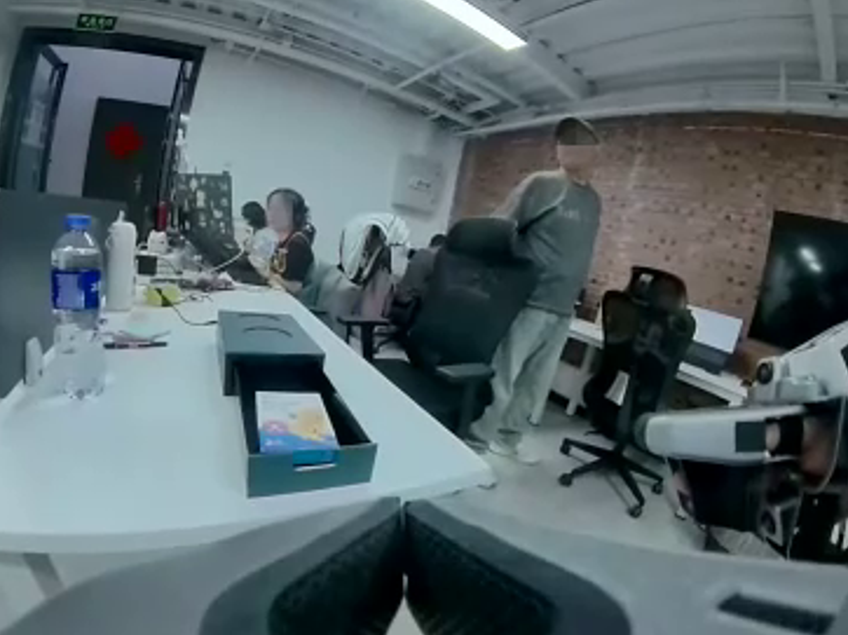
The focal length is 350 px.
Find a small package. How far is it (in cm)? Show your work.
Position in the image: (293, 422)
Opposite edges: (258, 426), (331, 426)
Size in pixels = 331 - 258 = 73 px
Physical size ≈ 8.5 cm
Distance from the camera = focal length × physical size / size in pixels = 350 × 8.5 / 73 = 40.8 cm
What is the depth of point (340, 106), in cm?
342.1
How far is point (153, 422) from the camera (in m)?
0.37
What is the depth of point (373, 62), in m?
3.08
